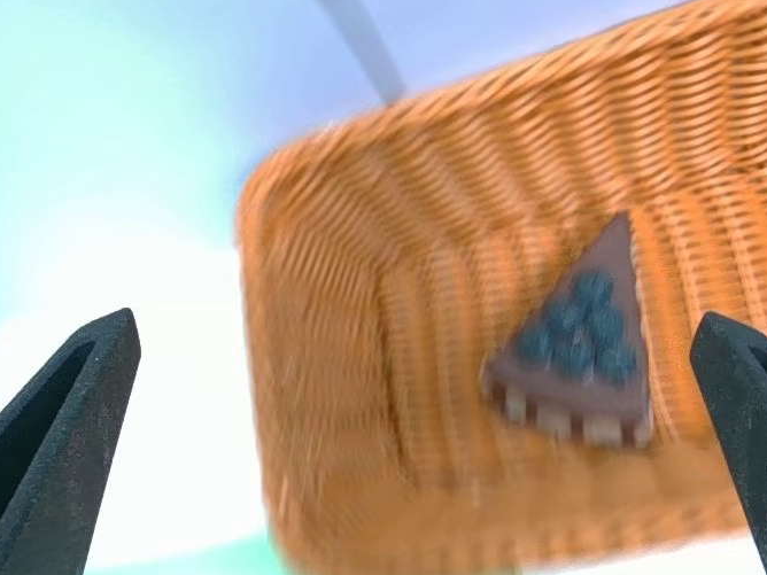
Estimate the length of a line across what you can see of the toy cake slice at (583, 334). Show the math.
Real size ≈ 5.8 cm
Edge pixels: (508, 341), (641, 329)
Size in the image = √((641 - 508)² + (341 - 329)²) = 134 px
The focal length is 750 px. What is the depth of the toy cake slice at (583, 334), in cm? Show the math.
Depth = focal length · real size / size in the image = 750 · 5.8 / 134 = 32.5 cm
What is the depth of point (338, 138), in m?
0.340
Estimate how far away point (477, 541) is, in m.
0.278
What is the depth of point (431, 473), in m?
0.365
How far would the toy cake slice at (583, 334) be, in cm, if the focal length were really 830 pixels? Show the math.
Depth = focal length · real size / size in the image = 830 · 5.8 / 134 = 35.9 cm
